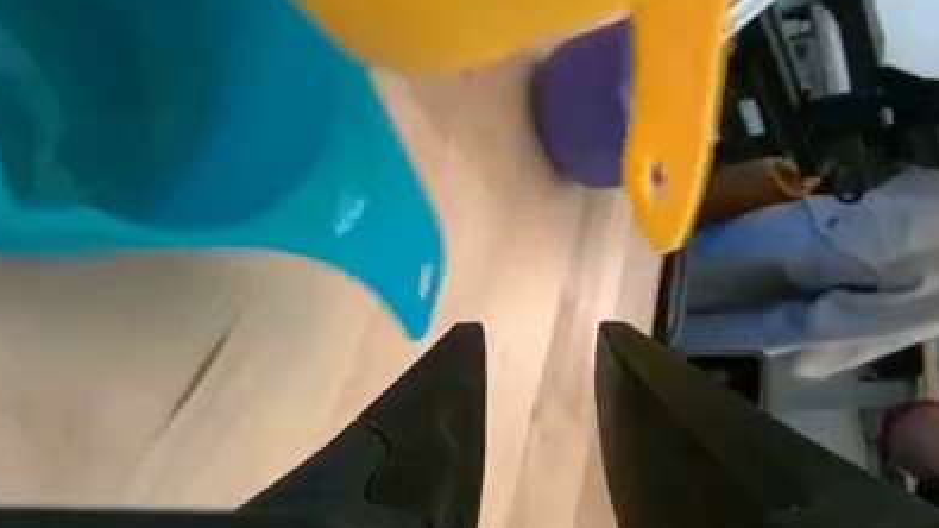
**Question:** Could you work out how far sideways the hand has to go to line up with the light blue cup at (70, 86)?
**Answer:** Looks like 9.8 centimeters left.

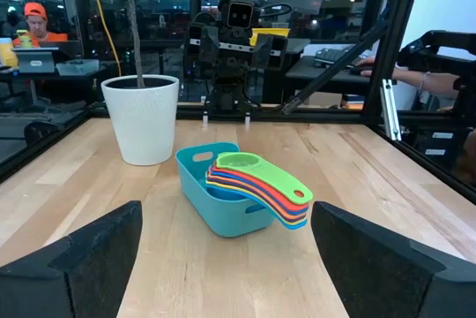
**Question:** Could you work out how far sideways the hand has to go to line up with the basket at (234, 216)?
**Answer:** Looks like 2.9 centimeters right.

